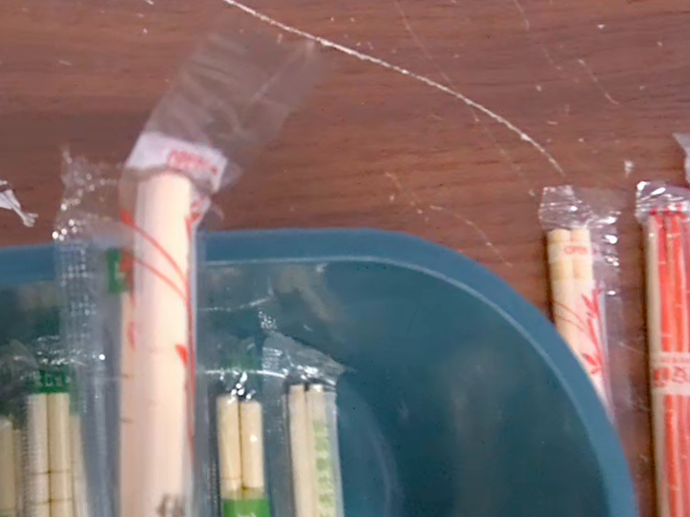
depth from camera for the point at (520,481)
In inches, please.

5.6 inches

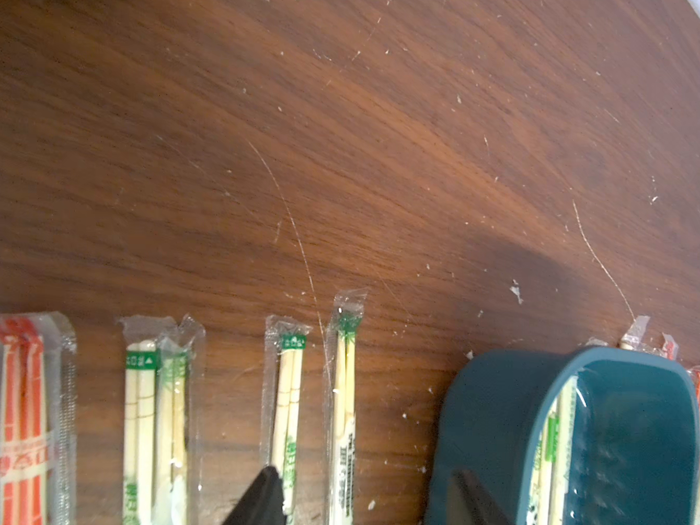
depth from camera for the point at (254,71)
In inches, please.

6.0 inches

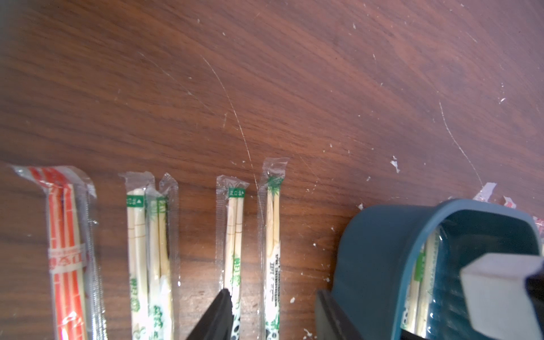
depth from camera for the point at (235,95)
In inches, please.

4.9 inches

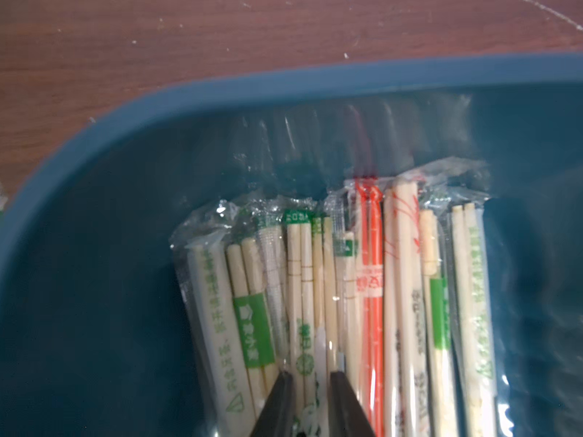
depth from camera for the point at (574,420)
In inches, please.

3.0 inches

